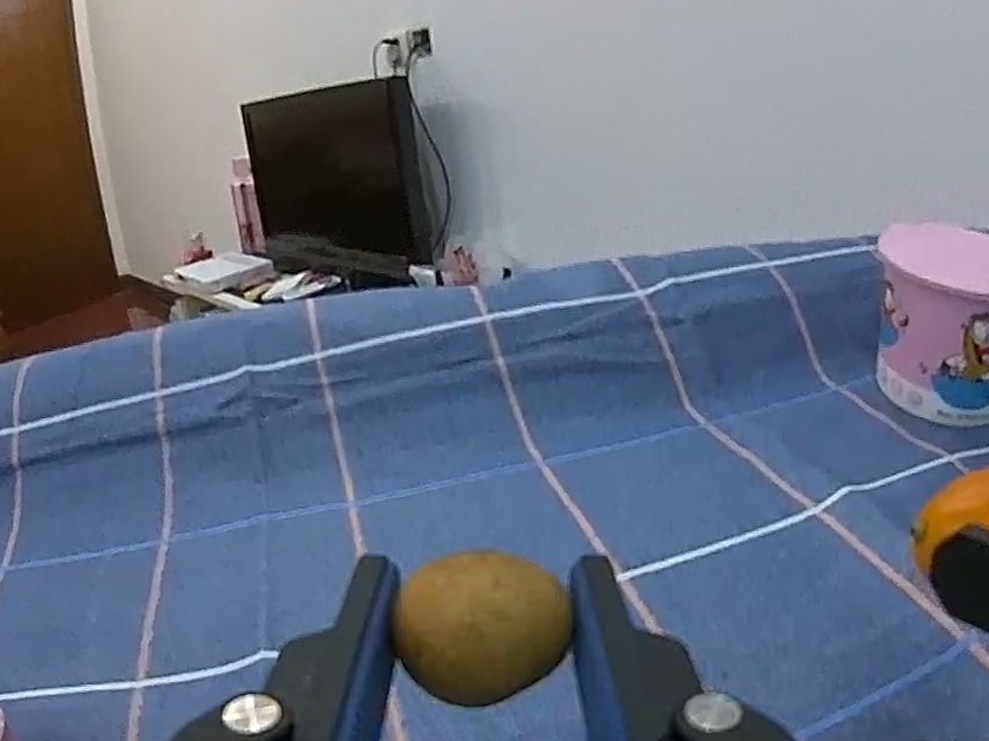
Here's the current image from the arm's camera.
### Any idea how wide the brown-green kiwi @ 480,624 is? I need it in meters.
Somewhere near 0.027 meters.

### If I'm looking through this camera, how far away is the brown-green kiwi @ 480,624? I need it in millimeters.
102 millimeters or so.

